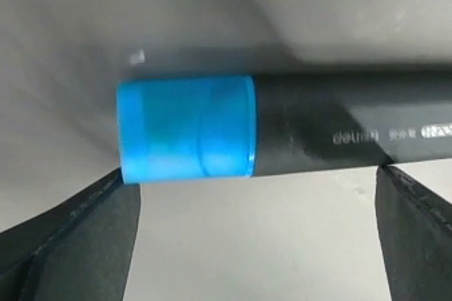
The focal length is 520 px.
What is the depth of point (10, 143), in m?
0.14
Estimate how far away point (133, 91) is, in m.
0.12
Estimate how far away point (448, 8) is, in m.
0.13
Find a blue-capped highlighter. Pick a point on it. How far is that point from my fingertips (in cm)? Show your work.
Where the fingertips would meet: at (254, 179), depth ≈ 14.9 cm
Blue-capped highlighter: at (219, 125), depth ≈ 12.3 cm
Forward = object depth − fingertip depth = 12.3 − 14.9 = -2.6 cm
Right of the fingertips ≈ -0.8 cm
Down from the fingertips ≈ -1.6 cm
Distance = √(forward² + right² + down²) = √((-2.6)² + (-0.8)² + (-1.6)²) = 3.2 cm
